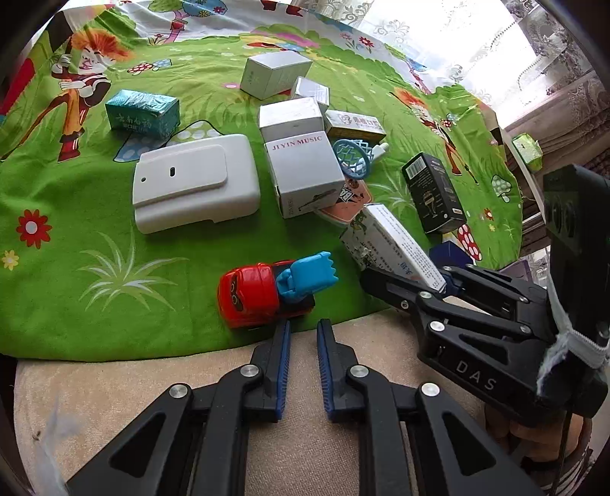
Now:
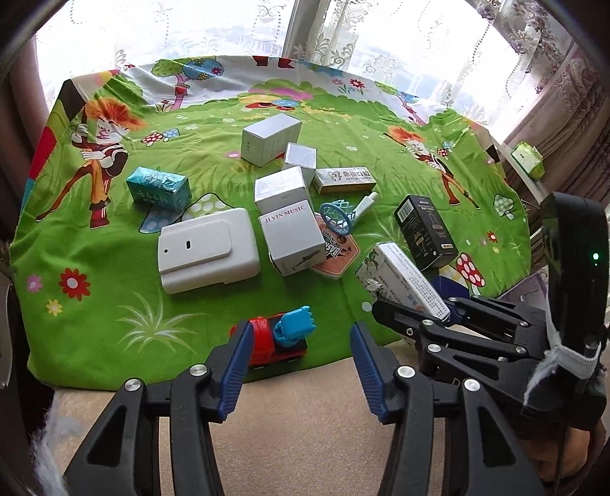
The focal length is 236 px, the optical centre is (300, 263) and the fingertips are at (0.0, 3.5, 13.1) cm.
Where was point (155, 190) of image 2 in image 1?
[139, 112]
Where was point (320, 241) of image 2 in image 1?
[338, 178]
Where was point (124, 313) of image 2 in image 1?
[87, 259]
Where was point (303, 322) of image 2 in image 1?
[321, 272]
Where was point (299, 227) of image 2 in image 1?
[314, 158]
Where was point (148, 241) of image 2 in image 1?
[122, 171]
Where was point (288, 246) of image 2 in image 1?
[299, 179]
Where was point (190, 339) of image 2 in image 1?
[166, 291]
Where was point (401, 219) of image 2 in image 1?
[409, 176]
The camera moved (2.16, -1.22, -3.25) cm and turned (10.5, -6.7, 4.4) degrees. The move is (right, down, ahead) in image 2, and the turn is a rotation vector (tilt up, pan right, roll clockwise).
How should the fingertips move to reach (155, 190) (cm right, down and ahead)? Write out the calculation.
Match in image 1: (139, 112)
Lens distortion: too large to triangulate
Depth ≈ 18.6 cm
Right of the camera ≈ -13.9 cm
Down from the camera ≈ -7.0 cm
Offset = (right, down, depth) − fingertips = (-13.9, -7.0, 18.6) − (0.0, 3.5, 13.1) = (-13.9, -10.5, 5.5) cm
If I closed now, would that point be between the fingertips? no
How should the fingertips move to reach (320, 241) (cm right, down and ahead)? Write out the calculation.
Match in image 1: (338, 178)
Lens distortion: small
Without the rotation = (338, 178) rotated by (-10.5, 6.7, -4.4) degrees = (360, 219)
Shift in x = 360 − 320 = 40 px
Pixels from centre = 360 − 300 = 60 px
Depth = (focal length × move right − pixels from centre × move ahead) ÷ shift = (236 × 2.16 − 60 × (-3.25)) ÷ 40 = (509.76 − (-195)) ÷ 40 = 704.76 ÷ 40 = 17.6 cm
Right of the camera = (x − centre x) × depth ÷ focal length = (320 − 300) × 17.6 ÷ 236 = 1.5 cm
Down from the camera = (y − centre y) × depth ÷ focal length = (241 − 263) × 17.6 ÷ 236 = -1.6 cm
Offset = (right, down, depth) − fingertips = (1.5, -1.6, 17.6) − (0.0, 3.5, 13.1) = (1.5, -5.1, 4.5) cm
If I closed now, would that point be between the fingertips? no
